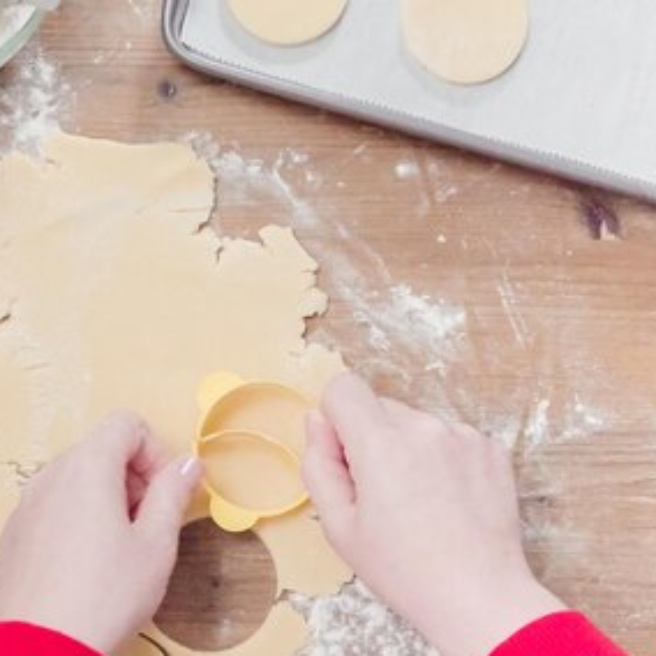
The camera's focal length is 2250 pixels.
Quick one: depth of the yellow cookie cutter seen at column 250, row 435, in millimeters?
around 1199 mm
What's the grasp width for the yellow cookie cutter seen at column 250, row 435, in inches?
around 3.1 in
